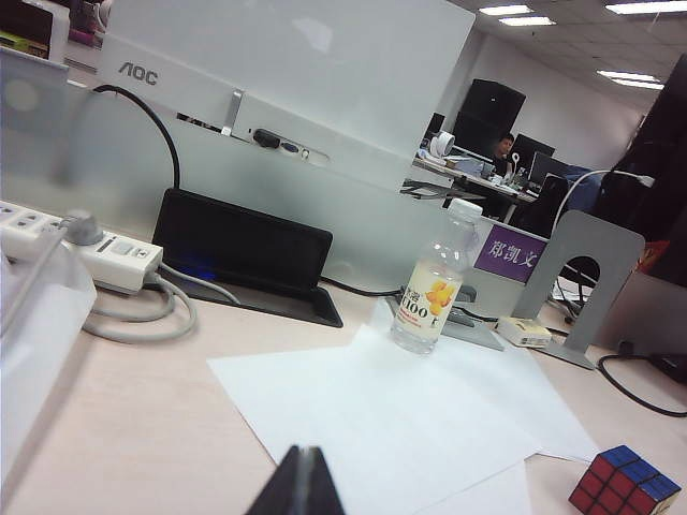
Q1. What's the distance from my viewpoint to the cube near (x=618, y=485) in inches? Leave out the unit.
A1. 16.8

Q2. Estimate the left/right move needed to align the gripper with the cube near (x=618, y=485). I need it in inches.
A2. 9.4 to the right

Q3. up/down in my cam frame to face the cube near (x=618, y=485)
A3. down

